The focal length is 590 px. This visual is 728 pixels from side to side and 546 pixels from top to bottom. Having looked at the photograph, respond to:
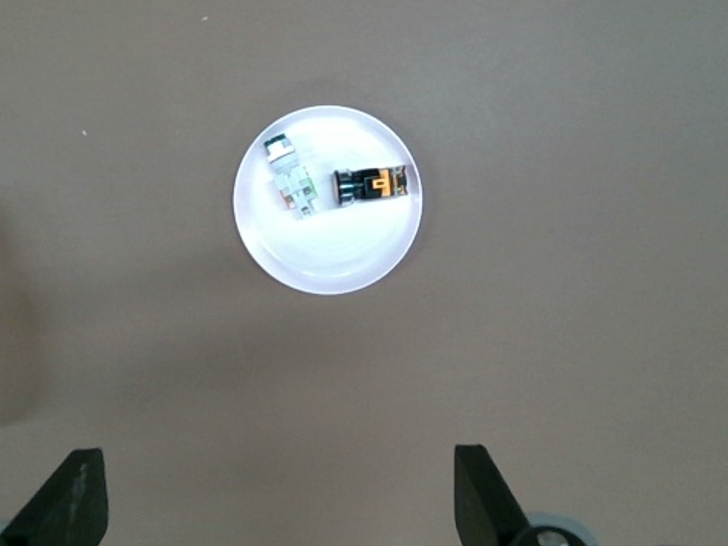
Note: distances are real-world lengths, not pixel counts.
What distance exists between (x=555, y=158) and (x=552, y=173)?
0.01 m

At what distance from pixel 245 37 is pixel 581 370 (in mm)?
477

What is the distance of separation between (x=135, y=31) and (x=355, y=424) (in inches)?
18.04

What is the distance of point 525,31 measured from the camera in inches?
22.38

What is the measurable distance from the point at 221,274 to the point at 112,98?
0.21m

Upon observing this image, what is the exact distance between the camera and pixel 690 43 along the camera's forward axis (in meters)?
0.57

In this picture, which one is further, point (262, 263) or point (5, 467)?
point (5, 467)

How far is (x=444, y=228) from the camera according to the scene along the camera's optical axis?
0.60 metres

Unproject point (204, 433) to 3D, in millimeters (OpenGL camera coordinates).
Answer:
(-171, -171, -629)

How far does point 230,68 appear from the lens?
0.56 m

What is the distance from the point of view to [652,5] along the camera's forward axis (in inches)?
22.36

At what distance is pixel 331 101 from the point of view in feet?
1.89

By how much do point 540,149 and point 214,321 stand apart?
371 mm

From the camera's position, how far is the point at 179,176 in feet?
1.91

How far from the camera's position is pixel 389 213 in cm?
59.2

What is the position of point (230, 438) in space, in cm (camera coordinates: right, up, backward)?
(-14.3, -17.6, -63.0)

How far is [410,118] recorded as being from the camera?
22.82 inches

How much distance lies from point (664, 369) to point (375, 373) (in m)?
0.29

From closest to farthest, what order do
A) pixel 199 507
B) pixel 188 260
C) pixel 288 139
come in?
1. pixel 288 139
2. pixel 188 260
3. pixel 199 507

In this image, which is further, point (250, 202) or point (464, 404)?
point (464, 404)

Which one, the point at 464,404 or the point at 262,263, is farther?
the point at 464,404

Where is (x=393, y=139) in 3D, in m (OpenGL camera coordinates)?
(0.028, 0.128, -0.569)

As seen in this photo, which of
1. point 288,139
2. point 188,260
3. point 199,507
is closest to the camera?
point 288,139
